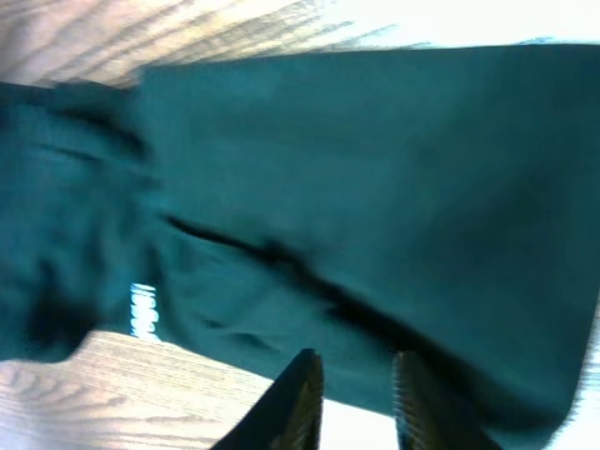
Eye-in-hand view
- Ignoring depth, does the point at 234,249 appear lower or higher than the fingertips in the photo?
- higher
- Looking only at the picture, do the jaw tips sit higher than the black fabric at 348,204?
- no
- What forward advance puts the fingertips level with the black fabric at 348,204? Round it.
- about 12 centimetres
